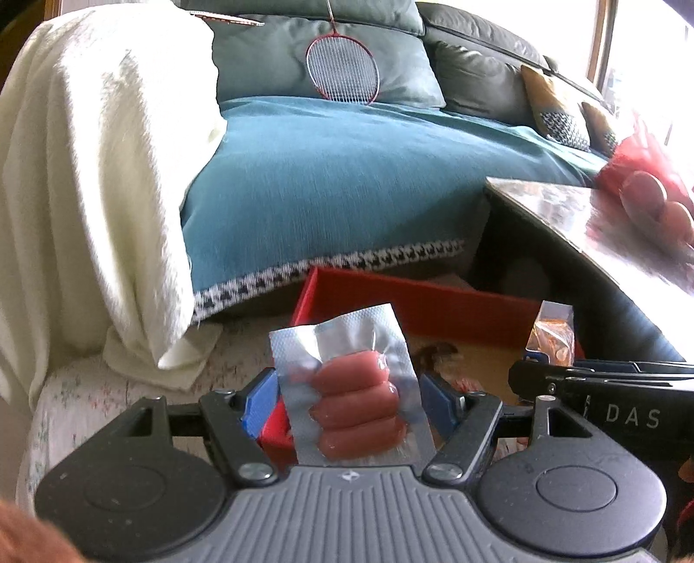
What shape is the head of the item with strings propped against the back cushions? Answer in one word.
Oval
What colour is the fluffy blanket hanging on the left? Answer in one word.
White
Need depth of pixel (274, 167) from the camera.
279 mm
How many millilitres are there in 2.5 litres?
There are 2,500 millilitres in 2.5 litres.
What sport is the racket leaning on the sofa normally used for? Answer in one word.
Badminton
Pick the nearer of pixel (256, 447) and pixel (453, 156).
Pixel (256, 447)
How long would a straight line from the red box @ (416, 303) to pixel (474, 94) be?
977 mm
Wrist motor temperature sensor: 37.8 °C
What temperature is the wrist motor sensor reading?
The wrist motor sensor reads 37.8 °C.
